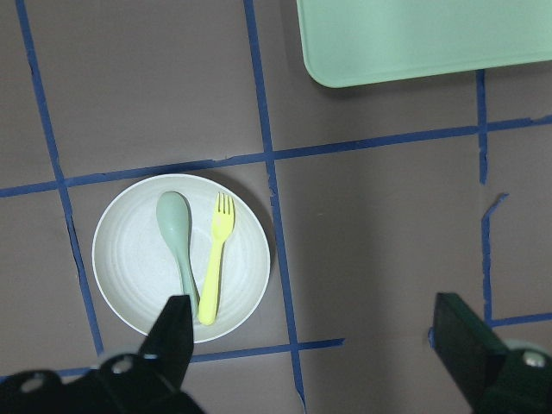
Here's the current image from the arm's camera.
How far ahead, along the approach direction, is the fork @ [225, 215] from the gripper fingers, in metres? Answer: 0.290
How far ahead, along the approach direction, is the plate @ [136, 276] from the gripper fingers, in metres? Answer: 0.293
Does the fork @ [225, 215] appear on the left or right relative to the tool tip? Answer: left
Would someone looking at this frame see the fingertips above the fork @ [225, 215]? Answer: Nope.
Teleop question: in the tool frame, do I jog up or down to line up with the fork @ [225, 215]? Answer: down
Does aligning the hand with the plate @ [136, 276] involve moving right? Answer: Nope.
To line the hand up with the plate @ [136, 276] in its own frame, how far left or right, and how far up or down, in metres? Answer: left: 0.190 and down: 0.108
